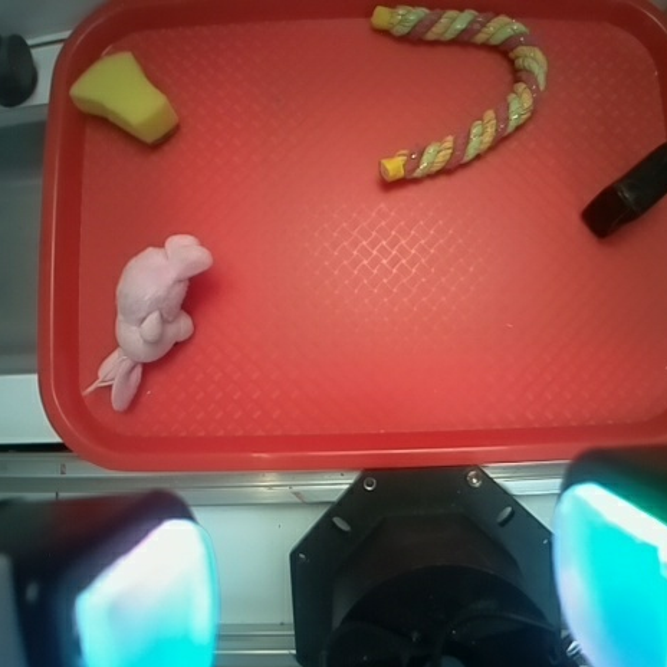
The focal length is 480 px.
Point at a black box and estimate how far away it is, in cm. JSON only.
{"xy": [638, 187], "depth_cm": 25.3}
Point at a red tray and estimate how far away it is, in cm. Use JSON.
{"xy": [384, 430], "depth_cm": 27.7}
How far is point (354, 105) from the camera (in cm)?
28.8
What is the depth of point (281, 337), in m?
0.279
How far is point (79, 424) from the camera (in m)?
0.264
